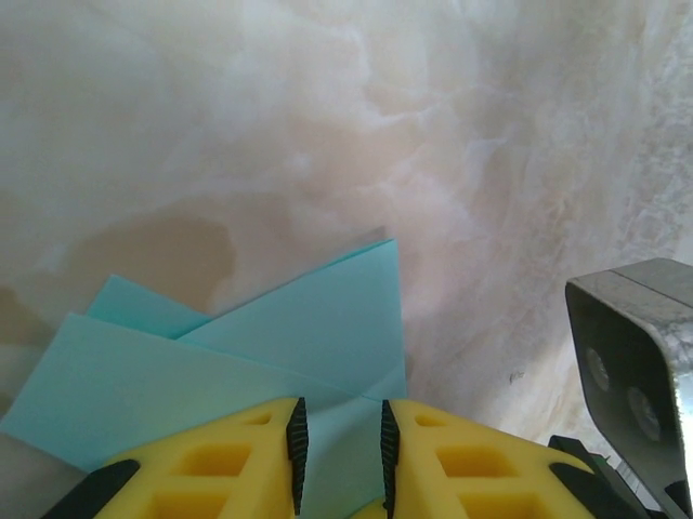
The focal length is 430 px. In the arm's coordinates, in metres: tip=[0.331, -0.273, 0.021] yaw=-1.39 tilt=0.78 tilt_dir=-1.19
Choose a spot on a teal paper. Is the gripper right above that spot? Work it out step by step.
Teal paper: pixel (112, 388)
Going straight down, the gripper lands at: (325, 406)
Offset right in the image ≈ -0.042 m
Offset up in the image ≈ 0.023 m
Image right, in the arm's axes = (cos(yaw), sin(yaw)) = (cos(-1.39), sin(-1.39)) = (0.180, -0.984)
Image up, in the arm's axes = (-sin(yaw), cos(yaw)) = (0.984, 0.180)
Move = offset right · image right + offset up · image up = -0.042 · (0.180, -0.984) + 0.023 · (0.984, 0.180) = (0.015, 0.045) m
Target = tip + move = (0.331, -0.273) + (0.015, 0.045) = (0.346, -0.228) m
Distance to move = √(0.015² + 0.045²) = 0.047 m
Lined up (within 0.02 m)? 0.047 ≥ 0.02, so no
